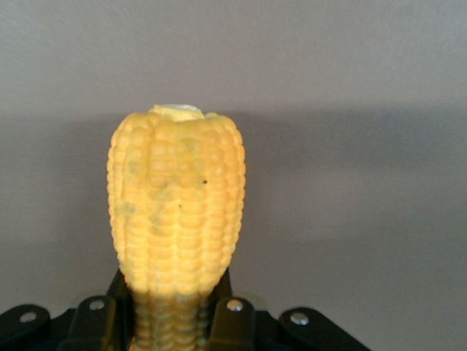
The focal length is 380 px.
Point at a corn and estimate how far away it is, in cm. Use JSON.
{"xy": [176, 158], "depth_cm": 11.8}
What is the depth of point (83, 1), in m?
0.166
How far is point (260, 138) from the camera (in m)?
0.177
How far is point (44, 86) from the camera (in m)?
0.173
